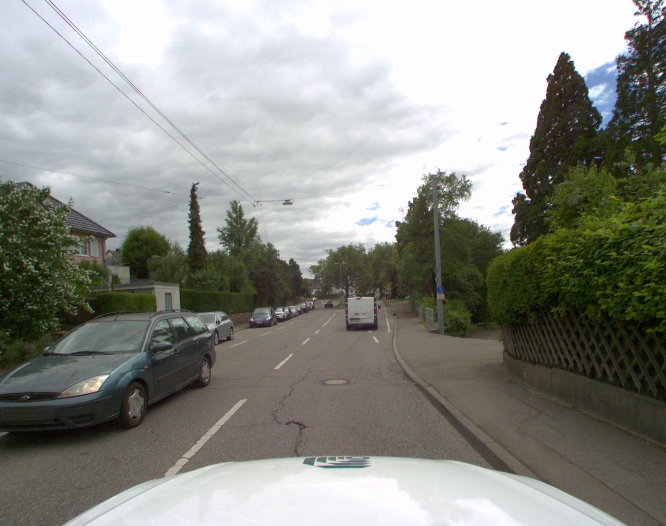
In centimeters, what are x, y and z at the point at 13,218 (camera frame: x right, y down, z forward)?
(-960, -127, 1237)

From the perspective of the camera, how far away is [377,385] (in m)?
7.26

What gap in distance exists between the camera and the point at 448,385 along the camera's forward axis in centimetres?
649

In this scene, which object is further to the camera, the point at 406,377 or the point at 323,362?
the point at 323,362

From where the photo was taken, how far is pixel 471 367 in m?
8.19

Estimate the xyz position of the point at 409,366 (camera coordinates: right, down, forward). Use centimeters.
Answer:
(172, 232, 902)

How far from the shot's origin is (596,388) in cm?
453

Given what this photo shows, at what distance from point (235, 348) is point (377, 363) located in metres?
6.23

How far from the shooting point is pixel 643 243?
3509 millimetres

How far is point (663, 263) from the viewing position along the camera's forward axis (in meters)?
3.20

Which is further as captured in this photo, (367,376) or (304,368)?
(304,368)

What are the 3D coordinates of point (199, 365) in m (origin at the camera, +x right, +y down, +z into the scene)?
(-2.50, 1.91, 7.45)

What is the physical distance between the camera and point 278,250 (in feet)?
187

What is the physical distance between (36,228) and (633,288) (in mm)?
14115

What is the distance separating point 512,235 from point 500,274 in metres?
45.9

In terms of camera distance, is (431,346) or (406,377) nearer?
(406,377)

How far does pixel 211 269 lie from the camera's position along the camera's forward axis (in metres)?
37.4

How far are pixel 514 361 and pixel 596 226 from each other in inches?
132

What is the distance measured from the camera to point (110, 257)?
36979mm

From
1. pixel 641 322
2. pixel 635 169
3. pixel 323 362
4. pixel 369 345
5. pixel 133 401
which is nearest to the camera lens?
pixel 641 322

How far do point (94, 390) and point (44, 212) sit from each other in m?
9.56

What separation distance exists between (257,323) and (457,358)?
77.4ft

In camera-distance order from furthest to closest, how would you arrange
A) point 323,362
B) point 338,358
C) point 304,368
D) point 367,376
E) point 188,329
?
point 338,358 → point 323,362 → point 304,368 → point 367,376 → point 188,329
